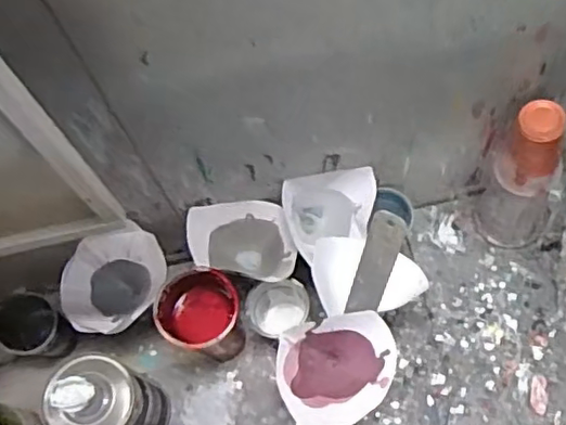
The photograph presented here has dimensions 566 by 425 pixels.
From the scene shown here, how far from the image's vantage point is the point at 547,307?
790 millimetres

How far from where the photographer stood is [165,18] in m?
0.493

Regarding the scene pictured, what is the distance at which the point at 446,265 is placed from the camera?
32.92 inches

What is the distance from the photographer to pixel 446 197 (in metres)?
0.856

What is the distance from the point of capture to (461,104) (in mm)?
678

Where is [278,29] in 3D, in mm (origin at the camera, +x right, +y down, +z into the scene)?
(-2, -139, 517)

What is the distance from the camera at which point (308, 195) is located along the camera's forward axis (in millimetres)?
792

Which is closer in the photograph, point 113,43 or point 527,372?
point 113,43

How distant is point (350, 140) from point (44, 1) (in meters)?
0.322

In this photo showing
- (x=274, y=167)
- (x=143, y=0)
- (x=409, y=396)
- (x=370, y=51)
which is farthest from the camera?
(x=409, y=396)

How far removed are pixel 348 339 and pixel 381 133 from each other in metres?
0.219

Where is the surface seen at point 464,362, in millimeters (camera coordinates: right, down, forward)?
(227, 187, 774)

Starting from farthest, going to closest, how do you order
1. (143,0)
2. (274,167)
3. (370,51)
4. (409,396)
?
(409,396) → (274,167) → (370,51) → (143,0)

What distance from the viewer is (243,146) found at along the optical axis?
2.176 ft

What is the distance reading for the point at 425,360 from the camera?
30.98 inches

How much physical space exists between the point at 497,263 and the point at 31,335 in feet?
1.921

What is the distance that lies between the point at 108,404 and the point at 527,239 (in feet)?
1.788

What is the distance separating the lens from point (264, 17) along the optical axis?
0.506 meters

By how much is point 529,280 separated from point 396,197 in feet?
0.688

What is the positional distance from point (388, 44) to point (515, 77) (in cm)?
17.2

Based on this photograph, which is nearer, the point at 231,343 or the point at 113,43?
the point at 113,43

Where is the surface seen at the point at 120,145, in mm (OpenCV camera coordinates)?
(-149, -59, 619)

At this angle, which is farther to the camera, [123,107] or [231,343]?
[231,343]
